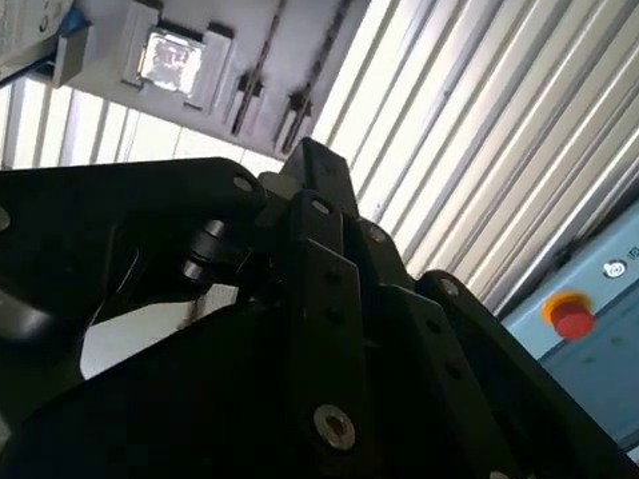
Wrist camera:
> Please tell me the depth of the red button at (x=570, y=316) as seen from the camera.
About 0.393 metres from the camera.
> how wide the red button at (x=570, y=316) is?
Just about 0.029 metres.
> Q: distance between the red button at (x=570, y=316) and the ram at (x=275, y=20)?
About 0.304 metres apart.
